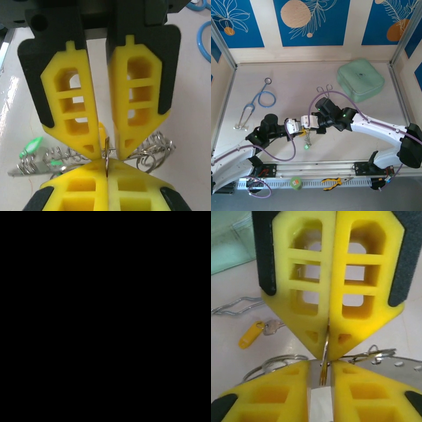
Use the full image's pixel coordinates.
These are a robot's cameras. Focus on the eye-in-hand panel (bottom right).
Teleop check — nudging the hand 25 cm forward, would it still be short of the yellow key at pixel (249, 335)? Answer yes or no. No.
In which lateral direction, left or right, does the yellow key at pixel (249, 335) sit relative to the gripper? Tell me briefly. The answer is left.
